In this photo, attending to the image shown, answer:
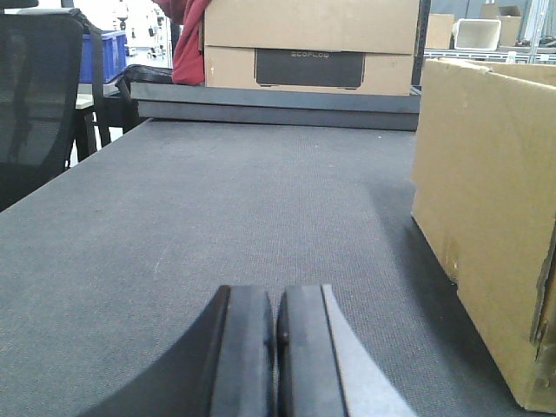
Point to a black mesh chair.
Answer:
(39, 96)

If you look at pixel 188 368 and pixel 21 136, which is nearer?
pixel 188 368

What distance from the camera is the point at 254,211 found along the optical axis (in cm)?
54.8

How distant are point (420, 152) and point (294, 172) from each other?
231 mm

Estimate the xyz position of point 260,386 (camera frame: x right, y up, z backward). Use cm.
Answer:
(-0.1, -3.2, -7.1)

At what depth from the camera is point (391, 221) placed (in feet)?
1.750

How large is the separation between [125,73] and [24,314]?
3.544 feet

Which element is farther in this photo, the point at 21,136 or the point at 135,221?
the point at 21,136

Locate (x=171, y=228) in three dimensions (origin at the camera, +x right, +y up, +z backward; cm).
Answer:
(-11.1, -4.3, -49.9)

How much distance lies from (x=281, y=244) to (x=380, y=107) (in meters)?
0.576

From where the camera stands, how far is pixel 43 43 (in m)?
1.019

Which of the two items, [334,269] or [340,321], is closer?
[340,321]

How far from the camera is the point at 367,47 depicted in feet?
3.012

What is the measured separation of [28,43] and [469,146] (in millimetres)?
1037

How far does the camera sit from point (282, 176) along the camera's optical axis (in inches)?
26.40

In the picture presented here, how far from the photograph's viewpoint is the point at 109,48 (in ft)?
4.673

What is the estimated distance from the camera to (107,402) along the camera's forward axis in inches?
2.70

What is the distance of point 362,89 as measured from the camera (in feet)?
3.104

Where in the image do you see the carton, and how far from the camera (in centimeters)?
(486, 217), 32.3 centimeters
